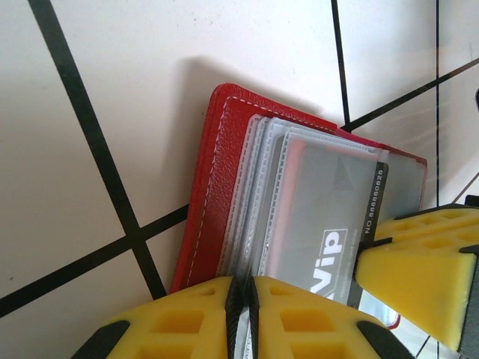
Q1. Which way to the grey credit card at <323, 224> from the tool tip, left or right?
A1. Right, that's it.

